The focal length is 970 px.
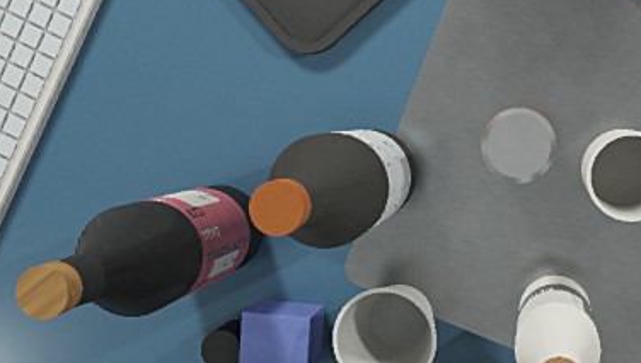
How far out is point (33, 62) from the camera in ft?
2.847

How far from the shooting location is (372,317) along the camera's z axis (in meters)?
0.831

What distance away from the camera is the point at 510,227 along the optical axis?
80.3 cm

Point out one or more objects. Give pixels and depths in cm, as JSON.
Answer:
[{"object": "cup", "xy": [386, 338], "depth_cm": 82.9}, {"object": "bottle", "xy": [556, 341], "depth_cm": 62.5}]

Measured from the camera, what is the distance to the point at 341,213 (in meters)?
0.606
